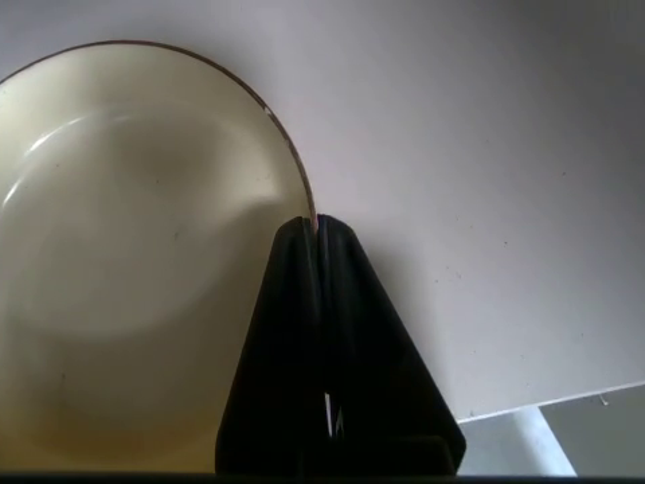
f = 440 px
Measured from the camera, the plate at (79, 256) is 16.5 cm away.
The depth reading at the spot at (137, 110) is 16.4 cm.
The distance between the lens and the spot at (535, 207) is 16.2 cm.
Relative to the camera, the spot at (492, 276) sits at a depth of 15.8 cm.
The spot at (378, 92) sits 17.5 cm from the camera.
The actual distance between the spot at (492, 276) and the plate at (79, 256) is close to 15.3 cm.
